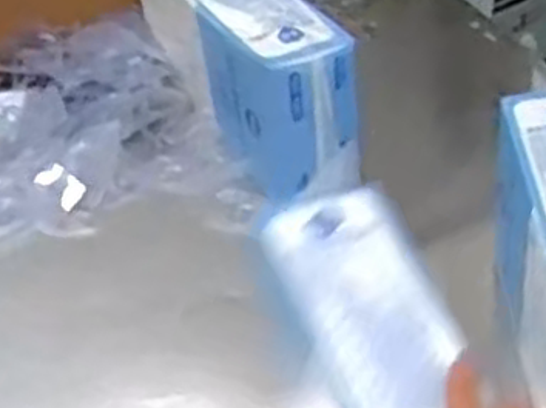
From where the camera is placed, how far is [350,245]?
646mm

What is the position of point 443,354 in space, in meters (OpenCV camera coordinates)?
(0.098, 0.087, 0.567)

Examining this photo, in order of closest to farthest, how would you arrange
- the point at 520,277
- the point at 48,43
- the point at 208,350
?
the point at 520,277, the point at 208,350, the point at 48,43

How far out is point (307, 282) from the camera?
62.8cm

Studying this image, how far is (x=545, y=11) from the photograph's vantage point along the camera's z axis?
1485 mm

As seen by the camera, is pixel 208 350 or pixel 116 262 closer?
pixel 208 350

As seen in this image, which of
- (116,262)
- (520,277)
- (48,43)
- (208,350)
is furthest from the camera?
(48,43)

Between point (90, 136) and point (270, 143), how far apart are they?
198mm

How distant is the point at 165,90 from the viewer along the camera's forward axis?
1015 millimetres

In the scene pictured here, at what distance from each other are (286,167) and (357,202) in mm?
195

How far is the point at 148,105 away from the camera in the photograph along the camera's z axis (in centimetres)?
101.5

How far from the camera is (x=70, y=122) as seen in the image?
39.07 inches

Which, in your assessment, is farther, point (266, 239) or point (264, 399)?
point (264, 399)

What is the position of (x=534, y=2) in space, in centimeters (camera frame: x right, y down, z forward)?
(39.3, -30.5, 147.6)

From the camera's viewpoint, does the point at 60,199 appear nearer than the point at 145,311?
No

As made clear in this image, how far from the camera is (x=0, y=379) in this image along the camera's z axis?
2.651 feet

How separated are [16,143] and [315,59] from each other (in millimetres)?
329

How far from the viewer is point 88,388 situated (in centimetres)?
79.3

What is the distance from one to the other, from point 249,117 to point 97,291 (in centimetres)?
20.0

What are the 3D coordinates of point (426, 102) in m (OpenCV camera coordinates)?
(0.238, -0.159, 1.539)

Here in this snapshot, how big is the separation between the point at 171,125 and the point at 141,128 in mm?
33

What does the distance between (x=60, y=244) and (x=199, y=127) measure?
183 millimetres

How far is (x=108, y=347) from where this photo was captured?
0.825m
